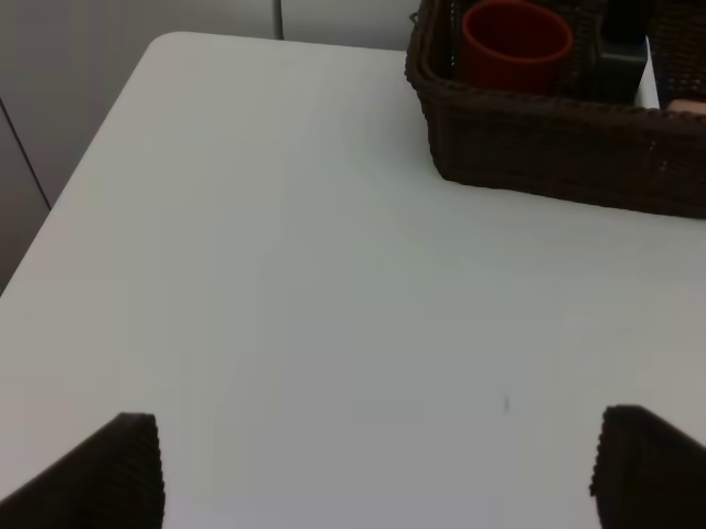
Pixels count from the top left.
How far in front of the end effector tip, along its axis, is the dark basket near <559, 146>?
36.3 centimetres

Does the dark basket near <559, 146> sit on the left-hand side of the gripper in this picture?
No

